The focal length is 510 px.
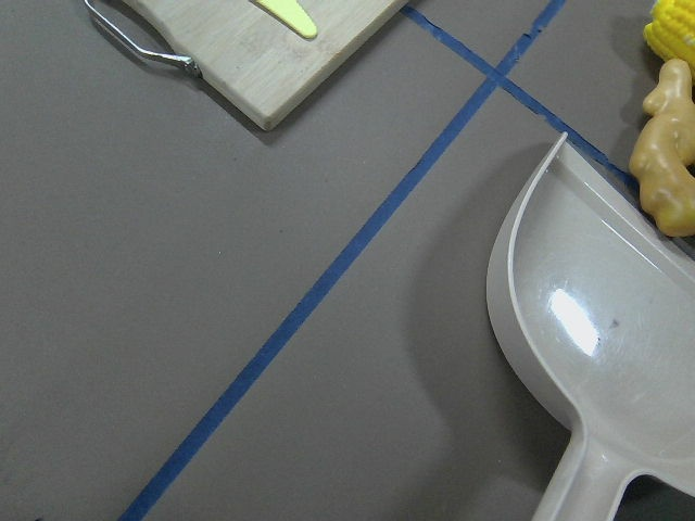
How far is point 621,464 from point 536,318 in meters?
0.096

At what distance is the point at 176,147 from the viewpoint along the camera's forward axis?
0.316 m

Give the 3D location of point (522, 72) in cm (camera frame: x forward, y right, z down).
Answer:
(36.6, 12.7, -13.9)

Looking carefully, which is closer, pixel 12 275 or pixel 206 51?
pixel 12 275

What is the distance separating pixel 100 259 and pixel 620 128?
36.3 cm

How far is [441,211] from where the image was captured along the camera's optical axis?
13.05 inches

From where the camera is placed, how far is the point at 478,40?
36.8 cm

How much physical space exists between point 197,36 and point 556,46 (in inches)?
10.17

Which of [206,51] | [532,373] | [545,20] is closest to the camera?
[532,373]

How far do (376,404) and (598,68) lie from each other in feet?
0.971

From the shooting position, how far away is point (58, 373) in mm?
277

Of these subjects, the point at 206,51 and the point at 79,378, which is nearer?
the point at 79,378

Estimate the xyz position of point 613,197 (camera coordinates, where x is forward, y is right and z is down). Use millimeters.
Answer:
(350, 184, -46)

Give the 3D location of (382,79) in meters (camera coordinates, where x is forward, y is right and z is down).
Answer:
(0.348, 0.024, -0.127)

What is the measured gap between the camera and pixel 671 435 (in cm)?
31.6

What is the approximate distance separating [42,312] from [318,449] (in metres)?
0.174

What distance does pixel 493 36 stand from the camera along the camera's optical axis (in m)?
0.370

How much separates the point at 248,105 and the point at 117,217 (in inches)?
4.14

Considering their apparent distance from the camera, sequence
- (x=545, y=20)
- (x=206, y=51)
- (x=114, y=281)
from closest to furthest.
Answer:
(x=114, y=281), (x=206, y=51), (x=545, y=20)

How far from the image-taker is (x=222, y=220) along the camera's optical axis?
31.0 cm

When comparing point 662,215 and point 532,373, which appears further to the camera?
point 662,215

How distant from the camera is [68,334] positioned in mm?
282

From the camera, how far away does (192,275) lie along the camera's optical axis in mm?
300
